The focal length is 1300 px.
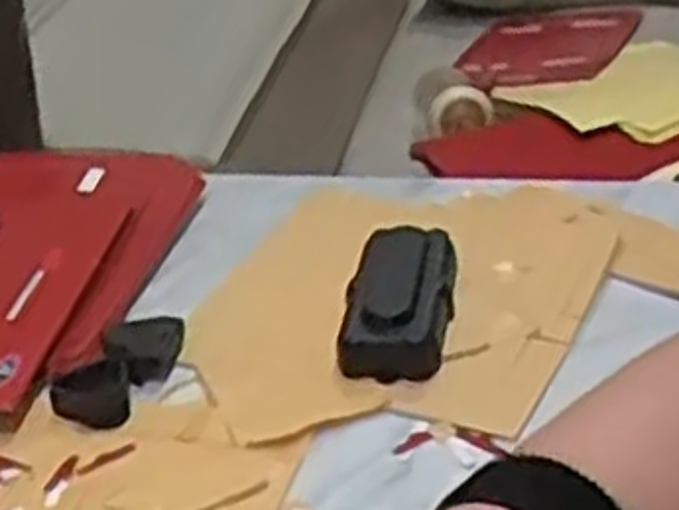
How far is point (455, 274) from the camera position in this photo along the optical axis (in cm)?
66.0

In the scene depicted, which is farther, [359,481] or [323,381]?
[323,381]

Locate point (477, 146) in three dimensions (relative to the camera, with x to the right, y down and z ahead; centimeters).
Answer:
(13.4, -10.4, 125.4)

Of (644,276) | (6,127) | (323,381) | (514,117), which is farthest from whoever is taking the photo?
(514,117)

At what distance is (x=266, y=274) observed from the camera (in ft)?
2.267

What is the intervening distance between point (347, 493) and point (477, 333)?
0.122 m

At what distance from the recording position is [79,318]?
68.2 cm

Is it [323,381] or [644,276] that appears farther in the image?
[644,276]

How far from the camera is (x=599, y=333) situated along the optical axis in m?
0.637

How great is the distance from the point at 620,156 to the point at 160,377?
0.724 m

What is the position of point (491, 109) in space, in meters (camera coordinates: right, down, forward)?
(0.157, -0.150, 1.335)

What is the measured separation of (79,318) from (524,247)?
0.783 feet

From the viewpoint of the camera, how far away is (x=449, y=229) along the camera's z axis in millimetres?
707

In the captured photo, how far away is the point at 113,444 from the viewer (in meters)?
0.592

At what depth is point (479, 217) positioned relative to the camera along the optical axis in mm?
717

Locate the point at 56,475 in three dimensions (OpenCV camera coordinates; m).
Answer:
(-0.125, 0.097, 0.576)

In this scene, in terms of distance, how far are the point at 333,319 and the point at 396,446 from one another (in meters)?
0.091

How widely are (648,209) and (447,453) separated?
0.830ft

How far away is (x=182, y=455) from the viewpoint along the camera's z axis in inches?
22.67

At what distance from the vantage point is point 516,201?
74.1 cm

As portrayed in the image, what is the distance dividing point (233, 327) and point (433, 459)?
137 millimetres

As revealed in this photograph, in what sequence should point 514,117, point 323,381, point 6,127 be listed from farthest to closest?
point 514,117, point 6,127, point 323,381
